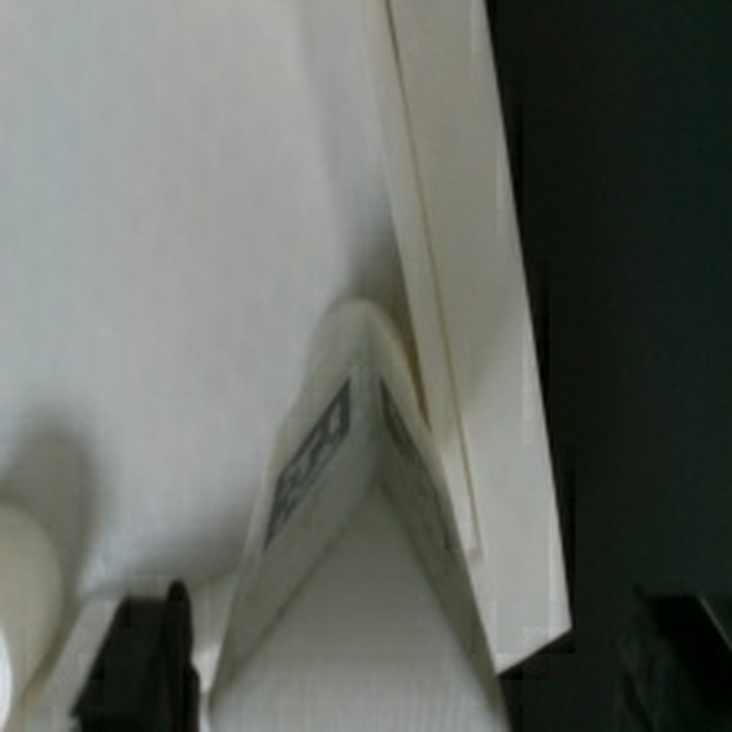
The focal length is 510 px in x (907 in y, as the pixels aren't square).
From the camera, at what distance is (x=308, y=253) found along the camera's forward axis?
15.4 centimetres

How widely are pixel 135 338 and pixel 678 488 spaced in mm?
174

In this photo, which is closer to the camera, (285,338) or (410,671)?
(410,671)

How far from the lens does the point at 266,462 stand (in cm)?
16.3

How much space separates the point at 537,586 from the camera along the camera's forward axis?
14.2cm

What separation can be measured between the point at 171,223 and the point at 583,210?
0.122 meters

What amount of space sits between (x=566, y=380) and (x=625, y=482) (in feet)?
0.095

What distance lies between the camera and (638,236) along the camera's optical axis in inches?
6.20

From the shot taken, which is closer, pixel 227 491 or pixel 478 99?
pixel 478 99

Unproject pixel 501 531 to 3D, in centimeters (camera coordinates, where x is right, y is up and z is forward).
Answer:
(3.5, -2.6, 14.0)

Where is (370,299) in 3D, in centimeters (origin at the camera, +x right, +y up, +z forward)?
(0.0, 1.1, 15.7)

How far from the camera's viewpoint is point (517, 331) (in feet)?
0.431

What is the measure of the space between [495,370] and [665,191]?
0.068m

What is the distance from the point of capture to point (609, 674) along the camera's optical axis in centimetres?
17.9

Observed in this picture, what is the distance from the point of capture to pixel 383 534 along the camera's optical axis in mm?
68

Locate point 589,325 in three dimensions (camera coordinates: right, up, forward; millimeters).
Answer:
(68, 6, 161)

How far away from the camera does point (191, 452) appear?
0.530ft

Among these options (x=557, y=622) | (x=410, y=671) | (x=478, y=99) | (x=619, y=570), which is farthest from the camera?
(x=619, y=570)

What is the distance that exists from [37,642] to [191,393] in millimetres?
62

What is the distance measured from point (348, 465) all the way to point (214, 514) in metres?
0.100

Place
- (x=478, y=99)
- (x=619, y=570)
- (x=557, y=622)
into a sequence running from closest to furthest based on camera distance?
1. (x=478, y=99)
2. (x=557, y=622)
3. (x=619, y=570)

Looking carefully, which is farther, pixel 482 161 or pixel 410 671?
pixel 482 161

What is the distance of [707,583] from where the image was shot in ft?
0.575
